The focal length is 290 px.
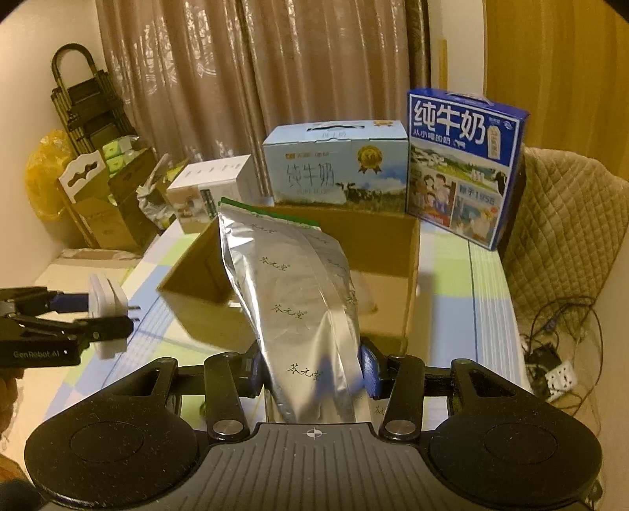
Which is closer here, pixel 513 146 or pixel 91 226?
pixel 513 146

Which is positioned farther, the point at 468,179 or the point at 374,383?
the point at 468,179

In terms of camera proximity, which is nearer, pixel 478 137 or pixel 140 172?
pixel 478 137

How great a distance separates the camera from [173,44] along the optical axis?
1.19m

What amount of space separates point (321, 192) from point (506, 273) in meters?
0.53

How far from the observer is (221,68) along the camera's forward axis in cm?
129.2

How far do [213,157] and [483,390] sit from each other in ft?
6.33

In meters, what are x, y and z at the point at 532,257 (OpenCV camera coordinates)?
(0.571, -0.039, 0.608)

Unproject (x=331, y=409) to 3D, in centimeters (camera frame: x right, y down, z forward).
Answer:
(0.7, 5.0, 10.0)

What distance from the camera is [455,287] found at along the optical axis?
1.647 ft

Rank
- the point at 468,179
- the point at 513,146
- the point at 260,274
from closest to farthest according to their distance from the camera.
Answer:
the point at 260,274
the point at 513,146
the point at 468,179

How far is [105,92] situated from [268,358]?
2331 millimetres

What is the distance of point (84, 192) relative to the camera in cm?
109.1

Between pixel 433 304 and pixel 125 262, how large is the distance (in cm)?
131.9

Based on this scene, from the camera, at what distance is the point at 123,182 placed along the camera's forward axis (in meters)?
1.13

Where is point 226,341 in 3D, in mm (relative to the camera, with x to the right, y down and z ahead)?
(-136, 110, 443)

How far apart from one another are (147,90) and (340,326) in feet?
6.89

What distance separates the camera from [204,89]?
4.567 feet

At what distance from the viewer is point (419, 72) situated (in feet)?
3.69

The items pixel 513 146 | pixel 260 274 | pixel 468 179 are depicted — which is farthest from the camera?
pixel 468 179

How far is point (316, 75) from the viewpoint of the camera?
4.211 feet

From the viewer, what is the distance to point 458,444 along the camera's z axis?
0.05m

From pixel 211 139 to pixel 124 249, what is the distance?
0.86m
